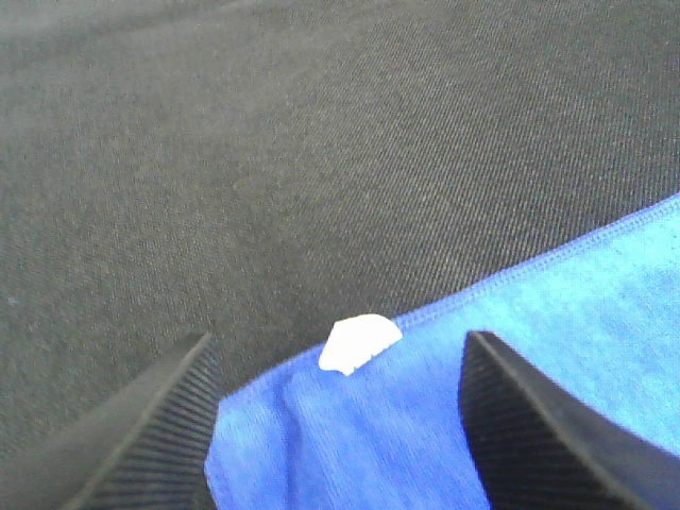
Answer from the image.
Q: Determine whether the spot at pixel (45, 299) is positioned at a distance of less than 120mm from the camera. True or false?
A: false
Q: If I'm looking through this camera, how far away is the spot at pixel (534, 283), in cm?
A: 20.8cm
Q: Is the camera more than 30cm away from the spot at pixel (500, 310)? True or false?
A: false
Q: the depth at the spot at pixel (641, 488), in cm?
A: 6.2cm
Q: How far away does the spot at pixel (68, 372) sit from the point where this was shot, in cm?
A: 21.1cm
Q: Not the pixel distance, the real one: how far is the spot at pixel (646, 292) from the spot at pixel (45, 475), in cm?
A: 20.4cm
